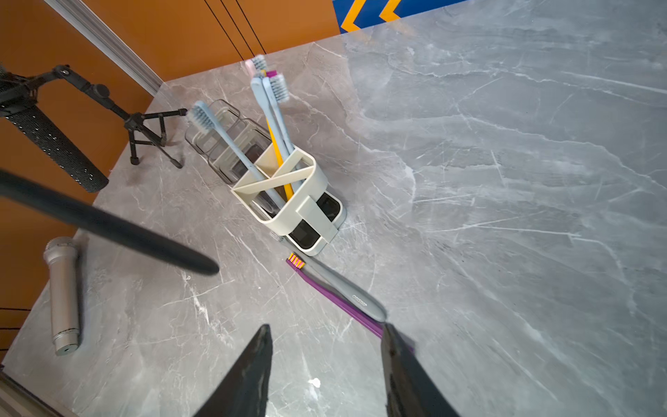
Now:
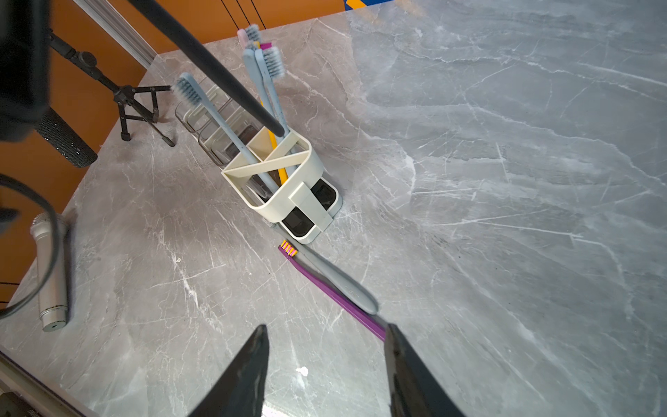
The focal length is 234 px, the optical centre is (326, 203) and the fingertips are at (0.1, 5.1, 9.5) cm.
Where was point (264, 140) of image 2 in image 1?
[271, 158]
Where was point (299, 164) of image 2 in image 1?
[304, 179]
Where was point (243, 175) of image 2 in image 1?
[251, 192]
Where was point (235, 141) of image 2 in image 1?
[243, 161]
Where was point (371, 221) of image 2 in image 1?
[375, 230]
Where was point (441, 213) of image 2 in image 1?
[443, 219]
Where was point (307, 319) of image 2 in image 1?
[317, 330]
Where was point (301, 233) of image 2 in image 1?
[307, 245]
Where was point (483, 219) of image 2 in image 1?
[484, 223]
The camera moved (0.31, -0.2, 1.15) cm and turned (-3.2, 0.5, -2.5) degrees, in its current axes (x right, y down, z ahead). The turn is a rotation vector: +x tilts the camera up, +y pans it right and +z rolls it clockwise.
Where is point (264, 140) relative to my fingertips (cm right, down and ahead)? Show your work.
Match in image 1: (271, 158)
Lens distortion: small
Corrected for the turn = (271, 158) rotated by (3.2, -0.5, 2.5) degrees = (270, 142)
Parallax in x = 270 − 264 = 6 px, too small to triangulate
Depth ≈ 25.4 cm
Right of the camera ≈ -6.7 cm
Down from the camera ≈ -6.4 cm
From the fingertips = (right, down, depth) − fingertips = (-6.7, -6.4, 25.4) − (0.1, 5.1, 9.5) = (-6.8, -11.5, 15.9) cm
Would closing now pinch that exact spot? no
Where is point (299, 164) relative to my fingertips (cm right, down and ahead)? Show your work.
Match in image 1: (304, 179)
Lens distortion: small
Corrected for the turn = (304, 179) rotated by (3.2, -0.5, 2.5) degrees = (303, 165)
Parallax in x = 303 − 299 = 4 px, too small to triangulate
Depth ≈ 22.8 cm
Right of the camera ≈ -2.6 cm
Down from the camera ≈ -3.5 cm
From the fingertips = (right, down, depth) − fingertips = (-2.6, -3.5, 22.8) − (0.1, 5.1, 9.5) = (-2.7, -8.6, 13.3) cm
Would closing now pinch that exact spot? no
